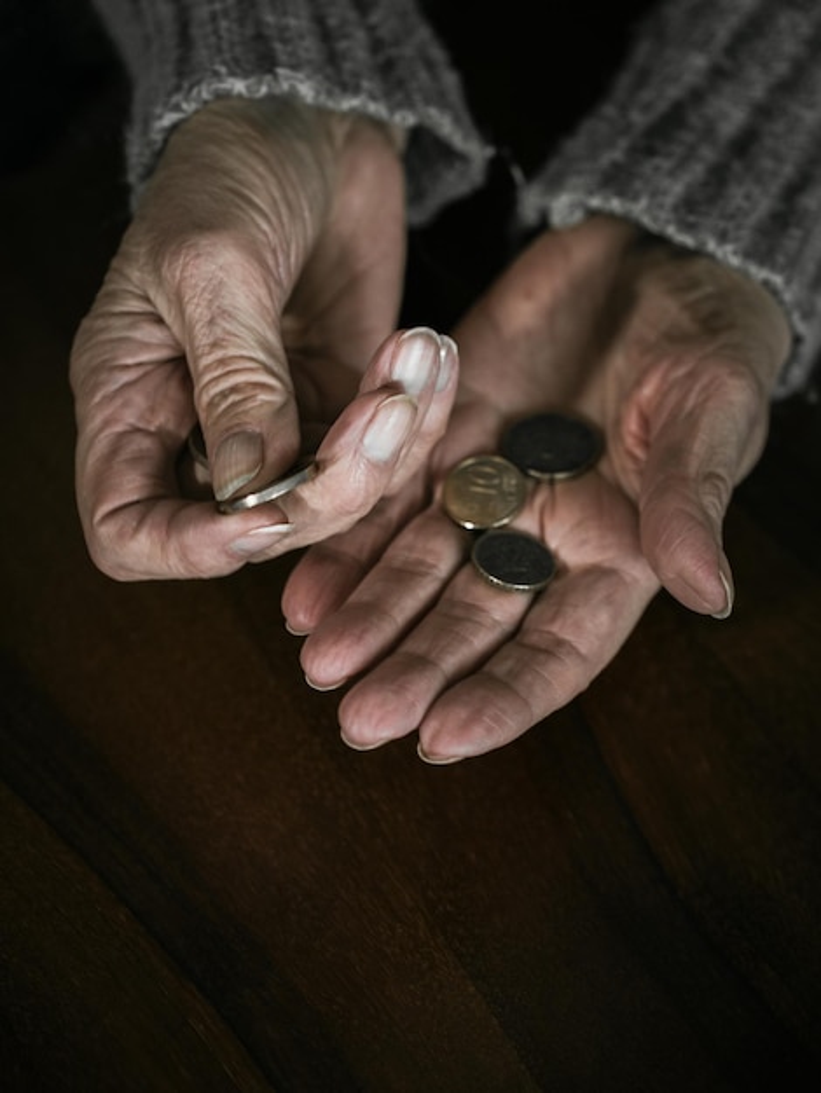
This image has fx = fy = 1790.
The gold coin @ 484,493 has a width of 2 cm.
